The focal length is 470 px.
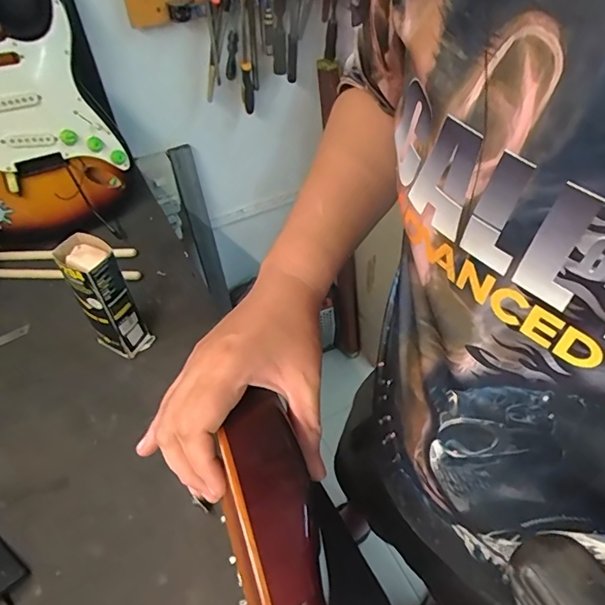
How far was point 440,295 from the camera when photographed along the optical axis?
0.266m

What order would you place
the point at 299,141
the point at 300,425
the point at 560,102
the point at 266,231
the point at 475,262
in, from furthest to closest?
the point at 266,231
the point at 299,141
the point at 300,425
the point at 475,262
the point at 560,102

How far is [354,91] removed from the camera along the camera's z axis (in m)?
0.416

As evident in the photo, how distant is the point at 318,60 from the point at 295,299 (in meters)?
0.919

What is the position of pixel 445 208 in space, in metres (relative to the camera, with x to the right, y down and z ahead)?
(0.074, -0.048, 0.239)

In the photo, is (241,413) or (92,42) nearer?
(241,413)

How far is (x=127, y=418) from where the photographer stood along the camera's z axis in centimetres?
65.9

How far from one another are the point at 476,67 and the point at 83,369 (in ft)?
2.205

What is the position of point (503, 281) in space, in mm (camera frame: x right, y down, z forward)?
(99, -11, 230)

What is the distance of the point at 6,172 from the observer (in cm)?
72.7

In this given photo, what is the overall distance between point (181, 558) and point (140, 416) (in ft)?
0.676

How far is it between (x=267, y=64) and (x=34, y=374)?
765 mm

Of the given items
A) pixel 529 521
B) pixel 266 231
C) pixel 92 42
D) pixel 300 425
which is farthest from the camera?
pixel 266 231

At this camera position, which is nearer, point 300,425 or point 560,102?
point 560,102

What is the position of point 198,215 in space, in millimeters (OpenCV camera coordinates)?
(-265, -223, 1189)

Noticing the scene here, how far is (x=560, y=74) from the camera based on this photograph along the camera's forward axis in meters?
0.181

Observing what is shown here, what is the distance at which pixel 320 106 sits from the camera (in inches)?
45.89

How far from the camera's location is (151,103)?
101.9 centimetres

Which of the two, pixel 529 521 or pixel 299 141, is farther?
pixel 299 141

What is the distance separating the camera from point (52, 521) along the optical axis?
1.844 ft

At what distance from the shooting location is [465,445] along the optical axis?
27.9cm

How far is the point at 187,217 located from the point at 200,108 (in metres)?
0.271

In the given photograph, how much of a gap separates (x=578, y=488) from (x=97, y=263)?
52.9 centimetres
